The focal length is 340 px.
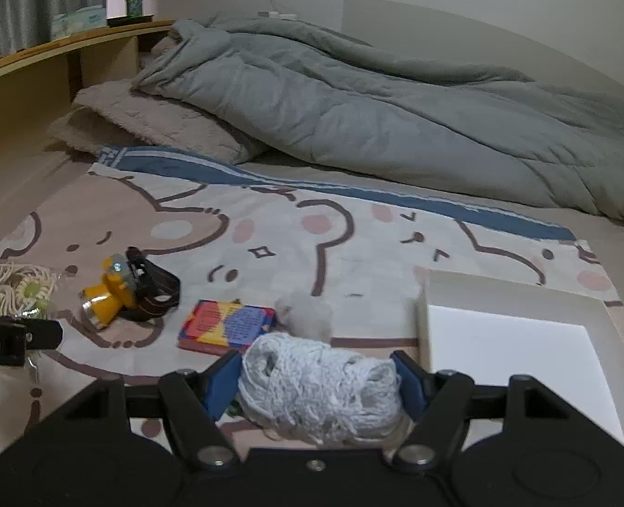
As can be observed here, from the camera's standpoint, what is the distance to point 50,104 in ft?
2.508

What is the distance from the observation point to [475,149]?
65.3 cm

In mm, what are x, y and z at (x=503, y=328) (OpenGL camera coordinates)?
(232, -88, -365)

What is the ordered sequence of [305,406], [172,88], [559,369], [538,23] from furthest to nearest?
1. [538,23]
2. [172,88]
3. [559,369]
4. [305,406]

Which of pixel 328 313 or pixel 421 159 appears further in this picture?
pixel 421 159

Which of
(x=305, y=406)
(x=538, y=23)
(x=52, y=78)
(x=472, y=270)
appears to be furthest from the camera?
(x=538, y=23)

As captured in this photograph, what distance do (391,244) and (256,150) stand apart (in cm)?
41.9

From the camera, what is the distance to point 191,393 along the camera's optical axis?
0.079 meters

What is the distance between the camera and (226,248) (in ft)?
1.526

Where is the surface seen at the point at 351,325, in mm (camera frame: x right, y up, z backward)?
(43, -78, -365)

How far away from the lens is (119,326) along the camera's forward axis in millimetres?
347

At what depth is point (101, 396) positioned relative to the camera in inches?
2.83

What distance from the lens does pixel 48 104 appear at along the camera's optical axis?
755 mm

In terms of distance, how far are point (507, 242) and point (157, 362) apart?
20.86 inches

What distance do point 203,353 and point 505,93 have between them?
1023 mm

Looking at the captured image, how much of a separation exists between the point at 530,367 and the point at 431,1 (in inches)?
45.04

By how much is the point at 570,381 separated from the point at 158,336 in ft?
1.561

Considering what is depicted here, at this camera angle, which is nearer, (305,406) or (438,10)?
(305,406)

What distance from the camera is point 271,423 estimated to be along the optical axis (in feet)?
0.385

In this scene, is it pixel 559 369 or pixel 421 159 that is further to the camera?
pixel 421 159

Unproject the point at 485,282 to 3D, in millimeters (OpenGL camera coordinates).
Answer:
(203, -32, -368)

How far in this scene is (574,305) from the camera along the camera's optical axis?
14.00 inches

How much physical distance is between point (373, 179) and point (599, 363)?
53.9 centimetres
